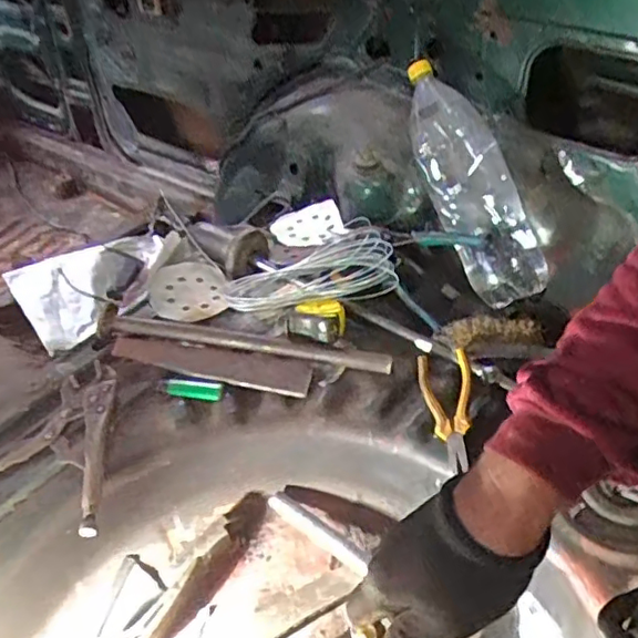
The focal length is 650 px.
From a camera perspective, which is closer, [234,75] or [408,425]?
[408,425]

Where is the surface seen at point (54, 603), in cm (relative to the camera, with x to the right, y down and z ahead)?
(-29.1, 31.3, 71.7)

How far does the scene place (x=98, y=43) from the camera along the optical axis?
171.0 centimetres

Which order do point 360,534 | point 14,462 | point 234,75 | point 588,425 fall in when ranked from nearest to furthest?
point 588,425, point 14,462, point 360,534, point 234,75

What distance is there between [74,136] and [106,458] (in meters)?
1.503

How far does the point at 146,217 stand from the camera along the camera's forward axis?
152.8 cm

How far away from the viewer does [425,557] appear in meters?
0.390

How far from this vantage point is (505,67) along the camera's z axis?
0.879 metres

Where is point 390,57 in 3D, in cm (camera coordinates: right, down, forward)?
(10.7, -39.1, 97.1)

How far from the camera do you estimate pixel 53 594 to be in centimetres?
71.6

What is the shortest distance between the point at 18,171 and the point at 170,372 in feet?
5.318

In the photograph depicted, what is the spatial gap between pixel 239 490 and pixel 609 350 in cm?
54.6

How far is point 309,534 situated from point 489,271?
400 millimetres

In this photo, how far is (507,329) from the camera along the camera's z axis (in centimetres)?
79.0

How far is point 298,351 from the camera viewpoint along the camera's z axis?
809 mm

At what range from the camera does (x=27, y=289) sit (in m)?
1.369

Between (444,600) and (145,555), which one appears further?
(145,555)

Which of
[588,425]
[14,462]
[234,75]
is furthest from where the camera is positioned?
[234,75]

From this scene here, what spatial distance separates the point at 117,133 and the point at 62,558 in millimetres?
1365

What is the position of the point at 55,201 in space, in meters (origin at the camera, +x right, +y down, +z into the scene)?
(-0.791, -0.355, 1.955)

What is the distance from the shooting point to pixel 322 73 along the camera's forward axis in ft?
3.429

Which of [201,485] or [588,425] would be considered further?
[201,485]

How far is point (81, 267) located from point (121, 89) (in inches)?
22.93
